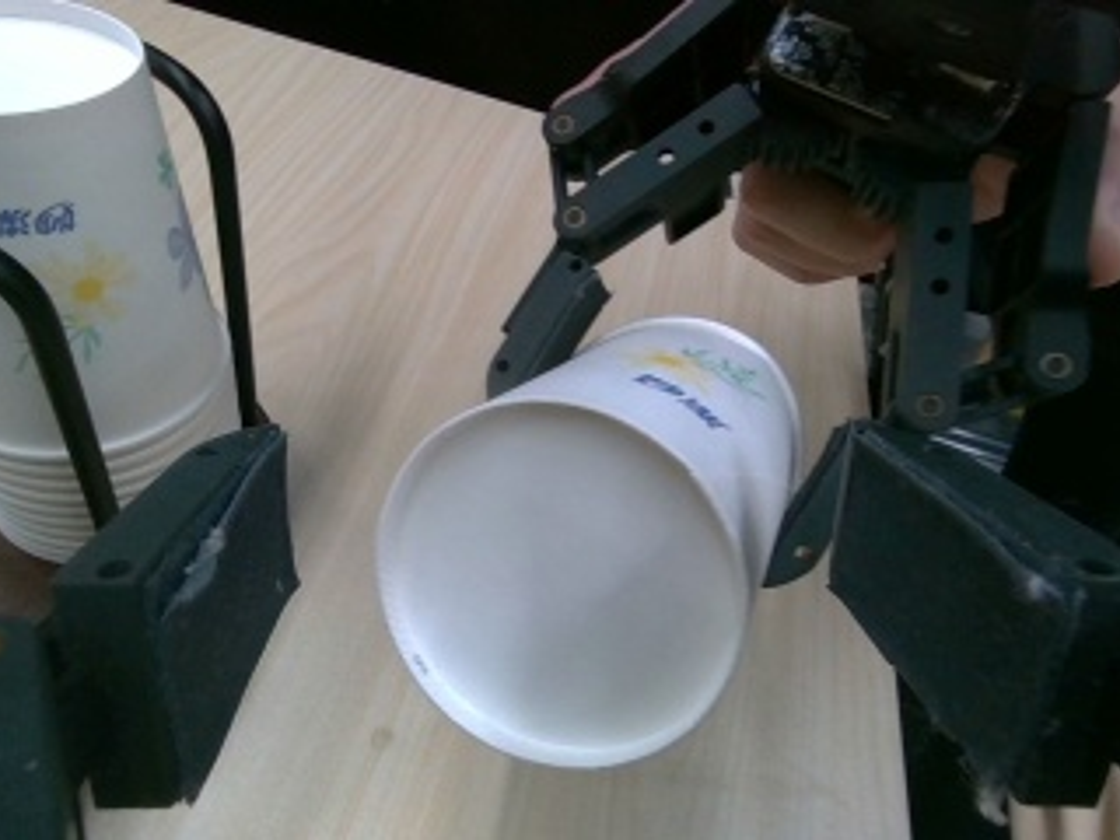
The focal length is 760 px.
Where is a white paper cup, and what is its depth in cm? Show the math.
Pixel: (586, 509)
Edge pixels: (403, 473), (756, 584)
Apparent span = √((756 - 403)² + (584 - 473)²) = 370 px
True span ≈ 5.1 cm
Distance = focal length · true span / apparent span = 760 · 5.1 / 370 = 10.5 cm
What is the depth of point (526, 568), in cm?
11.1
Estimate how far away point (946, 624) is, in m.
0.075
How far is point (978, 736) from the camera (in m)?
0.070
